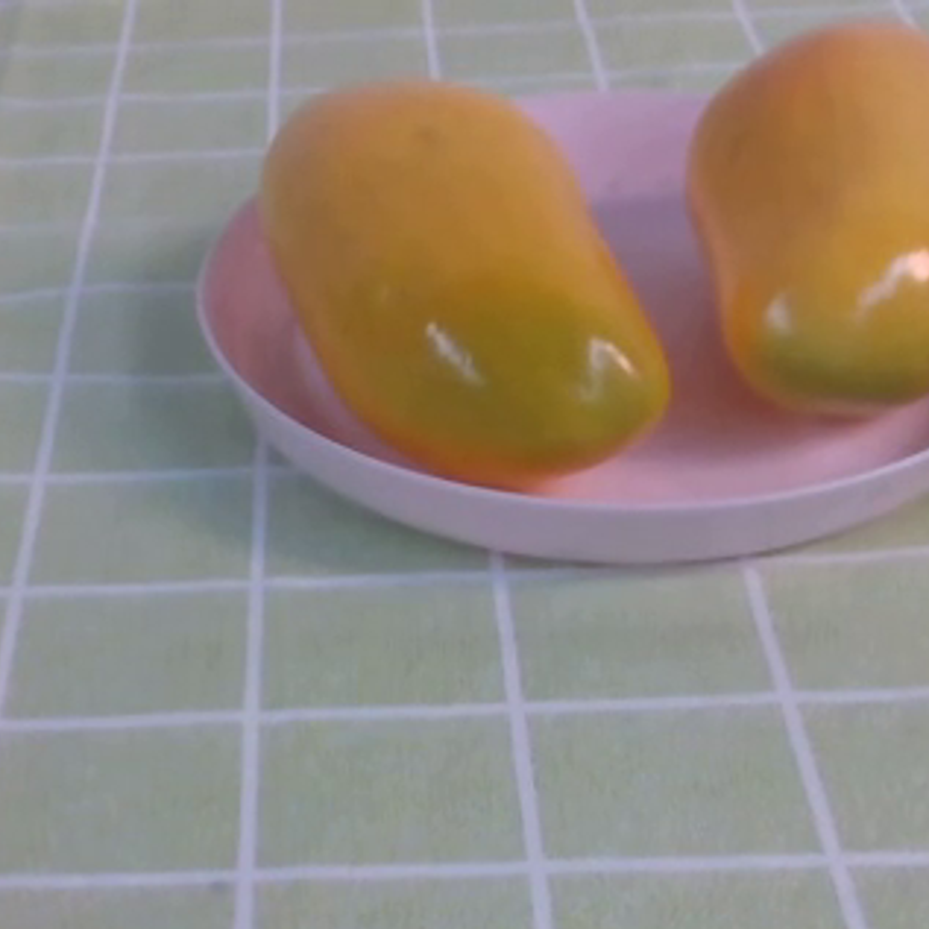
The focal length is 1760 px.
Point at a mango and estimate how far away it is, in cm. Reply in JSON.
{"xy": [467, 306], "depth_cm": 33.6}
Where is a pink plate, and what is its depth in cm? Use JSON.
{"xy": [739, 476], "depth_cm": 36.8}
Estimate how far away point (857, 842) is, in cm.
29.0
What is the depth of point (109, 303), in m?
0.45
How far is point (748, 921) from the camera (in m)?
0.28
